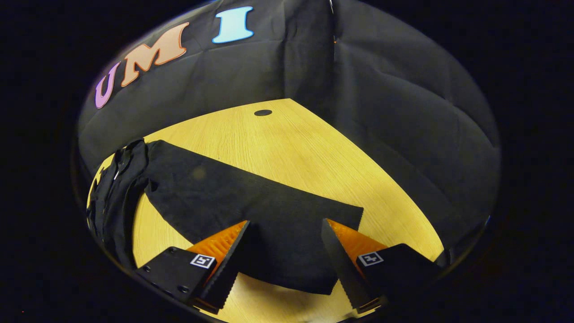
What's the distance from my viewpoint to the flat sleeve at 251,202 (mm)? A rough figure will do.
181 mm

Could you tell me how far apart the flat sleeve at 251,202 and the spot at pixel 252,188 really are (mm)? A rough figure will do.
25 mm

How far does the spot at pixel 211,183 lie from the point of view of this shot (mm)? A rough figure will do.
203 mm

How much distance separates the camera from the spot at pixel 398,103 (mm)? A rough figure will do.
378 mm

